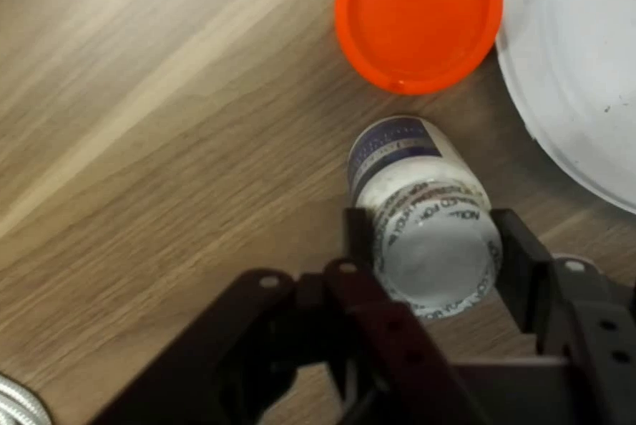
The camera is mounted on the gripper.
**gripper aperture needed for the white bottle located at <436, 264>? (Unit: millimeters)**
About 37 millimeters

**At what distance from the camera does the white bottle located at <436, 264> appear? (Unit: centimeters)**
About 15.2 centimeters

